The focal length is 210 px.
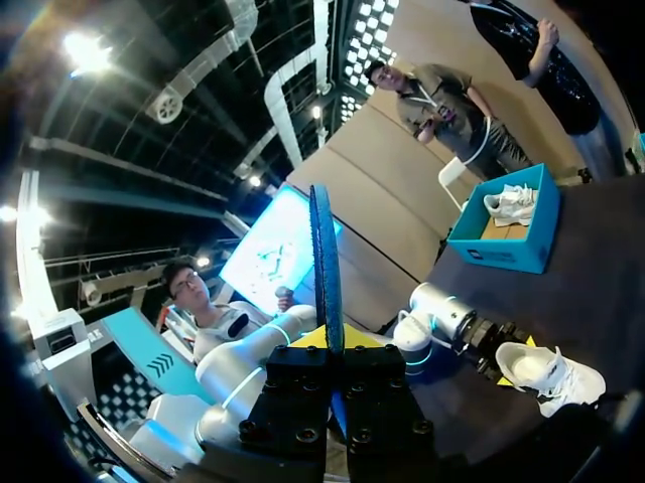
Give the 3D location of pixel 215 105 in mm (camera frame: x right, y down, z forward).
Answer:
(-2573, -3011, 3180)

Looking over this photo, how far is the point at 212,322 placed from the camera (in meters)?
0.727

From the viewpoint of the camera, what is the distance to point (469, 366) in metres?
0.424

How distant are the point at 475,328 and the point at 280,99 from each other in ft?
18.980

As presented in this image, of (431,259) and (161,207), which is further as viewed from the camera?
(161,207)

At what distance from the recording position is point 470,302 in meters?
0.590

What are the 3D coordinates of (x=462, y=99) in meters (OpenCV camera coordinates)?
(0.737, -0.876, 0.858)

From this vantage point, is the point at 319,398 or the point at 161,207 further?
the point at 161,207

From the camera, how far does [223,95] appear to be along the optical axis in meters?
3.104

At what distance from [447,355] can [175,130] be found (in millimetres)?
5159

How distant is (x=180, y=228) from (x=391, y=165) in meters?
5.838

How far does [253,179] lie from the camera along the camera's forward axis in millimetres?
5950

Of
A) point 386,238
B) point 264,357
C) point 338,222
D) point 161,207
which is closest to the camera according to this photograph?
point 264,357

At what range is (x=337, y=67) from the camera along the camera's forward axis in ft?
14.635

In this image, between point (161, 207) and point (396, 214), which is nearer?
point (396, 214)

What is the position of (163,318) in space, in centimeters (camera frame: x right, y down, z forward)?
(-132.1, 54.3, 114.9)

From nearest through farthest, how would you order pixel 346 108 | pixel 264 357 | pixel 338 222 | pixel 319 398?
pixel 319 398
pixel 264 357
pixel 338 222
pixel 346 108

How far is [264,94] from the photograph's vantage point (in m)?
3.821

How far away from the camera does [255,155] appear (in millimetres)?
5366

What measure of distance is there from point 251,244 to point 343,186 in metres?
1.047

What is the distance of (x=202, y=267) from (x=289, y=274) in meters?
5.236

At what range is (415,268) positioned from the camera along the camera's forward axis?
2108 mm

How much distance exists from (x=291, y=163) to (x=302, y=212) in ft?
18.129
